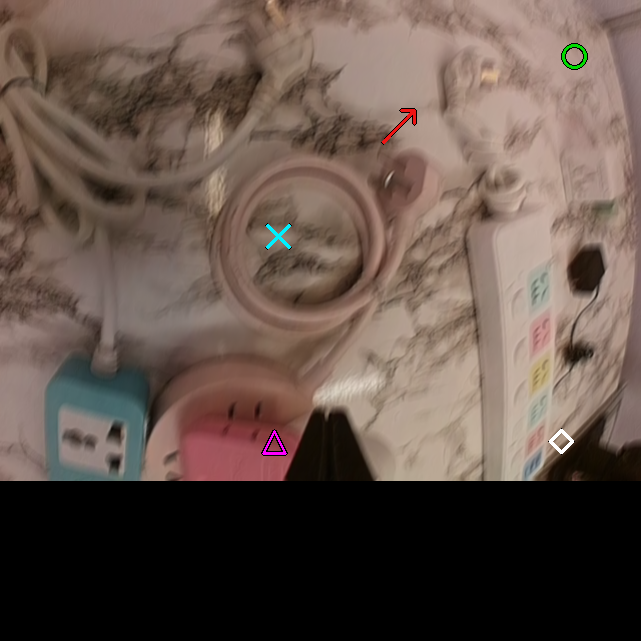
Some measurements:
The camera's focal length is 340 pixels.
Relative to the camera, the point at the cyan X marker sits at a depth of 17.7 cm.
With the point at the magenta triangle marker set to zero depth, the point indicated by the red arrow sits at 8.5 cm.
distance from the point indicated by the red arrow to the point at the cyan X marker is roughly 12.4 cm
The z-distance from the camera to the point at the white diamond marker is 35.1 cm.
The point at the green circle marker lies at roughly 32.0 cm from the camera.
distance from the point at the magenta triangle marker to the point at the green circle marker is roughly 52.7 cm
